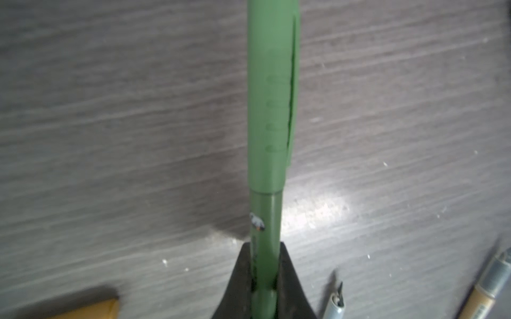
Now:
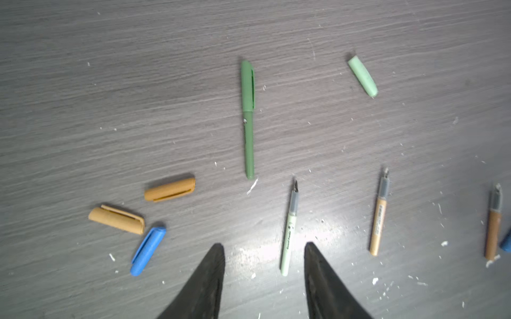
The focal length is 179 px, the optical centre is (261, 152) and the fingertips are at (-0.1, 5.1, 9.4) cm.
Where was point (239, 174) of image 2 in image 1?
[222, 276]
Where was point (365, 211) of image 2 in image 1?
[448, 306]
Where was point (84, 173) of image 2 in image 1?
out of view
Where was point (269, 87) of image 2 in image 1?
[303, 76]
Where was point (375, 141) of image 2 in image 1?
[504, 194]
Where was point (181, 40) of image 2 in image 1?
out of view
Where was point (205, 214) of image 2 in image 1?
out of view
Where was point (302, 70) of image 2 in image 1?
[395, 28]
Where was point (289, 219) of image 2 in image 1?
out of view
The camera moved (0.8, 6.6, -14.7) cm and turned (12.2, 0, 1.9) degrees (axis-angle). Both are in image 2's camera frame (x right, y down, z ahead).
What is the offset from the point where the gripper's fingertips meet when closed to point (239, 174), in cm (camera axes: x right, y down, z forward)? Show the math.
In image 1: (222, 276)
Lens distortion: small
Without the rotation = (222, 276) rotated by (-12.2, 0, -1.9) degrees = (220, 345)
Shift in y = 345 - 174 = 171 px
Pixels from centre = 345 - 152 = 193 px
Depth = (focal length * move down - pixels from centre * move ahead) / shift = (179 * 6.6 - 193 * (-14.7)) / 171 = (1181.4 - (-2837.1)) / 171 = 4018.5 / 171 = 23.5 cm
Right of the camera: about -2.9 cm
Down from the camera: about 2.7 cm
From the fingertips = (right, down, depth) - fingertips = (-2.9, 2.7, 23.5) - (-0.1, 5.1, 9.4) = (-2.8, -2.4, 14.1) cm
Would closing now pinch that exact spot? no
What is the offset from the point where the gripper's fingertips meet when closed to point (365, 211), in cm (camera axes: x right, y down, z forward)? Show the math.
In image 1: (448, 306)
Lens distortion: small
Without the rotation = (448, 306) rotated by (-12.2, 0, -1.9) degrees = (502, 380)
Shift in y = 380 - 211 = 169 px
Pixels from centre = 380 - 152 = 228 px
Depth = (focal length * move down - pixels from centre * move ahead) / shift = (179 * 6.6 - 228 * (-14.7)) / 169 = (1181.4 - (-3351.6)) / 169 = 4533 / 169 = 26.8 cm
Right of the camera: about 15.5 cm
Down from the camera: about 8.3 cm
From the fingertips = (right, down, depth) - fingertips = (15.5, 8.3, 26.8) - (-0.1, 5.1, 9.4) = (15.6, 3.2, 17.4) cm
Would closing now pinch that exact spot? no
